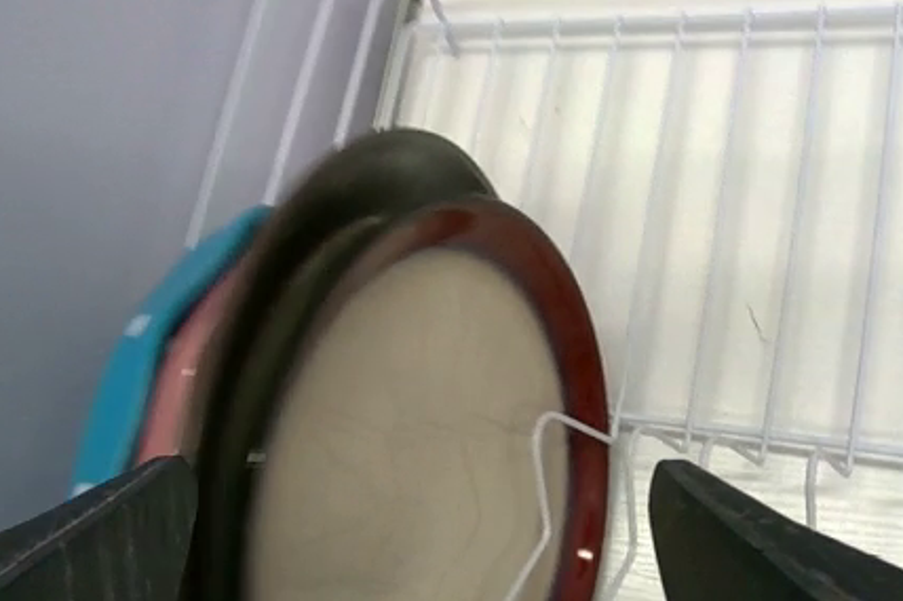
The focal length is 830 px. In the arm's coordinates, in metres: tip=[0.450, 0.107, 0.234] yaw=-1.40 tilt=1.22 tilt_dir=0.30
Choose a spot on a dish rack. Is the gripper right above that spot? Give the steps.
Dish rack: at (809, 152)
Spot straight below the gripper: (599, 575)
Gap right in the image ≈ 0.100 m
Gap up in the image ≈ 0.182 m
Image right, in the arm's axes = (cos(yaw), sin(yaw)) = (cos(-1.40), sin(-1.40)) = (0.170, -0.985)
Image up, in the arm's axes = (-sin(yaw), cos(yaw)) = (0.985, 0.170)
Move = gap right × image right + gap up × image up = 0.100 × (0.170, -0.985) + 0.182 × (0.985, 0.170) = (0.196, -0.068) m
Goal = tip + move = (0.450, 0.107) + (0.196, -0.068) = (0.646, 0.039) m
Distance to move = √(0.196² + (-0.068)²) = 0.207 m
Lined up (within 0.02 m)? 0.207 ≥ 0.02, so no
